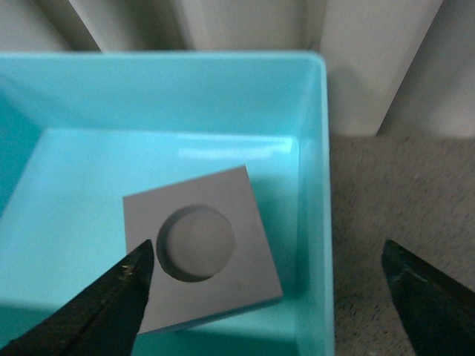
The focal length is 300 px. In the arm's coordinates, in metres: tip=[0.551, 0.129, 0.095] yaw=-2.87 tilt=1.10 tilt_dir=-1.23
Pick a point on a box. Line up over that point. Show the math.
Box: pixel (99, 129)
Where the gripper would land: (268, 296)
Error right in the picture ≈ -0.187 m
Error up in the picture ≈ 0.195 m
Picture right, in the arm's axes = (cos(yaw), sin(yaw)) = (cos(-2.87), sin(-2.87)) = (-0.963, -0.268)
Picture up, in the arm's axes = (-sin(yaw), cos(yaw)) = (0.268, -0.963)
Move = error right * picture right + error up * picture up = -0.187 * (-0.963, -0.268) + 0.195 * (0.268, -0.963) = (0.232, -0.138) m
Target = tip + move = (0.551, 0.129) + (0.232, -0.138) = (0.783, -0.009) m
Distance to move = sqrt(0.232^2 + (-0.138)^2) = 0.270 m
Lined up before moving (within 0.02 m)? 0.270 >= 0.02, so no
